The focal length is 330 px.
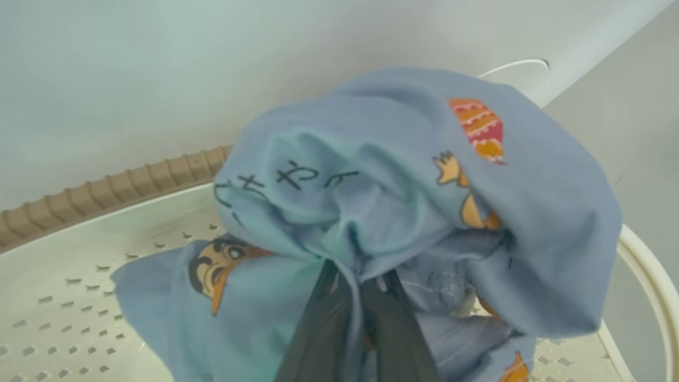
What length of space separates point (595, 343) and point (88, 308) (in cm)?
27.6

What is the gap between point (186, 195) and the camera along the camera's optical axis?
0.153 m

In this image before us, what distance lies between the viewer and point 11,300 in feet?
0.481

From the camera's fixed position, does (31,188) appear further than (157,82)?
Yes

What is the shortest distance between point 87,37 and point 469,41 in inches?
6.52

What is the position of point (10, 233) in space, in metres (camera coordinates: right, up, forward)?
(-0.126, -0.016, 0.131)

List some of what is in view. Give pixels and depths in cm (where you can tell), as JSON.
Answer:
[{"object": "cream perforated basket", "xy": [39, 305], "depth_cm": 16.1}, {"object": "clothes", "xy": [408, 183]}]

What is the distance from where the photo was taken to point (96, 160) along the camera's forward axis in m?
0.149

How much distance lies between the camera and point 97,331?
0.208 meters

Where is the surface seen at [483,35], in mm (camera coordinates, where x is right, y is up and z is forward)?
(77, 84, 171)

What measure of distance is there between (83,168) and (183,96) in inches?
2.37

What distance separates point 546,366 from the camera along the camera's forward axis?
18.5cm

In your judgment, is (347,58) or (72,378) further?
(72,378)

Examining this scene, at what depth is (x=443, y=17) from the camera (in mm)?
146

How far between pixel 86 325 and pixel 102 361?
3.9 centimetres

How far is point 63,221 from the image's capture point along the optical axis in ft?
0.455

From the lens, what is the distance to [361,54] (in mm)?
150

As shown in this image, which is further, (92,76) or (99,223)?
(99,223)
